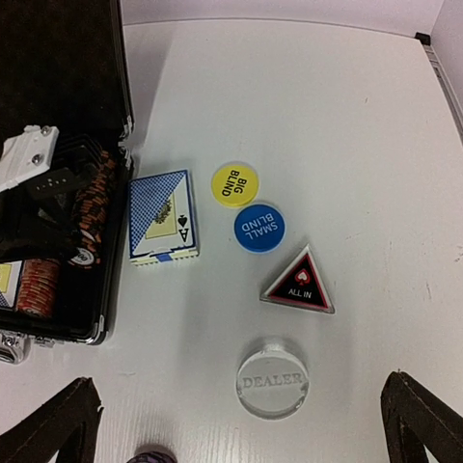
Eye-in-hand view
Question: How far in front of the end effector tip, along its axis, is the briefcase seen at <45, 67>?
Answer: 28.8 centimetres

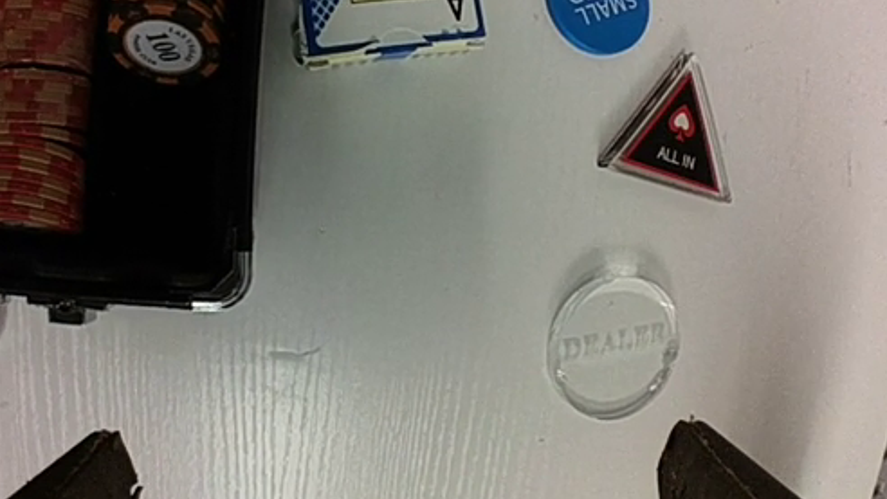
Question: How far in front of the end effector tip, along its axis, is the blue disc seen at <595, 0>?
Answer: 19.2 centimetres

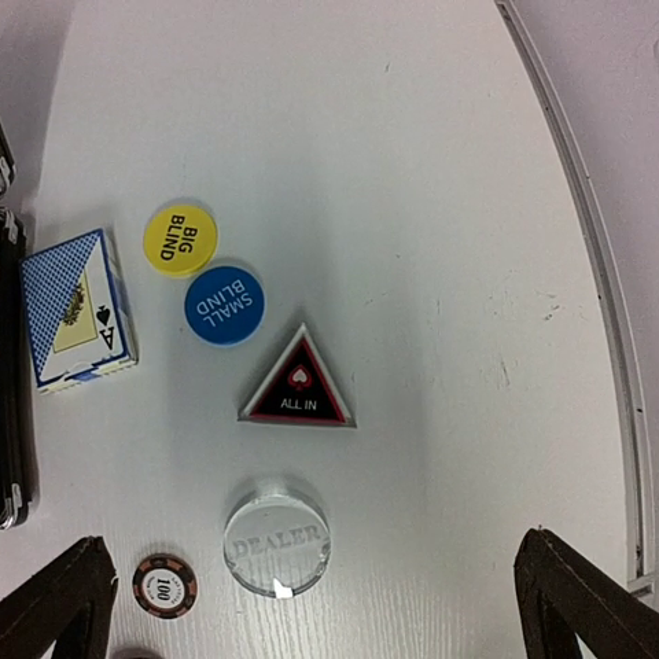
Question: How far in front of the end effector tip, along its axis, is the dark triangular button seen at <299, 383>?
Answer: 17.4 centimetres

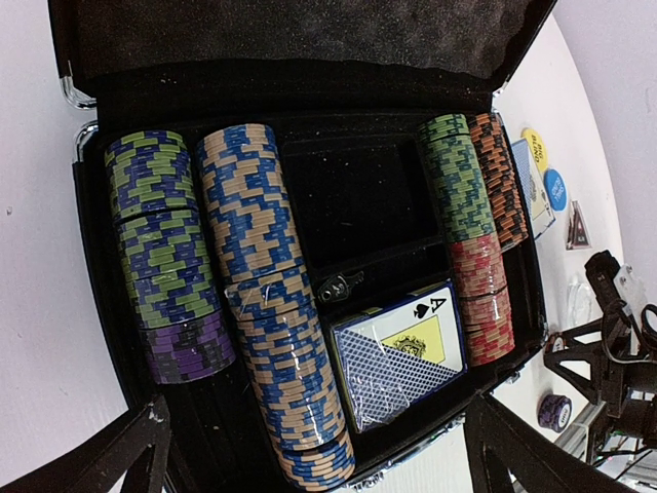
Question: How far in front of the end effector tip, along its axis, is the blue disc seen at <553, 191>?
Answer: 26.7 centimetres

